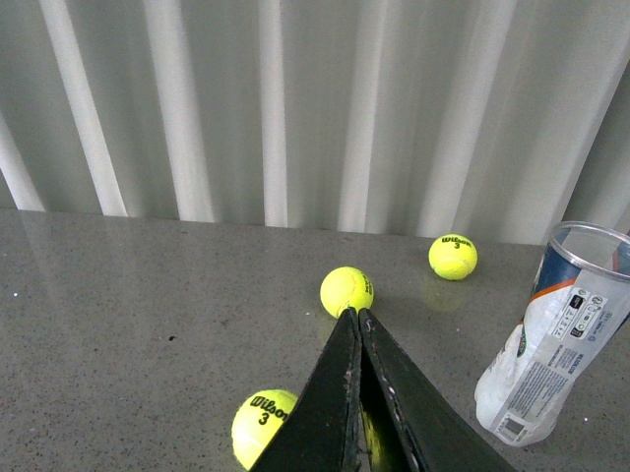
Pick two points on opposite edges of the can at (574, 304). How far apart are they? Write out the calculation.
Actual size ≈ 21.4 cm
Opposite edges: (507, 443), (612, 229)
Apparent size = √((612 - 507)² + (443 - 229)²) = 238 px
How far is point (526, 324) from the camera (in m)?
0.322
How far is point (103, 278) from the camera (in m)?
0.554
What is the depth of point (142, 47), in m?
0.573
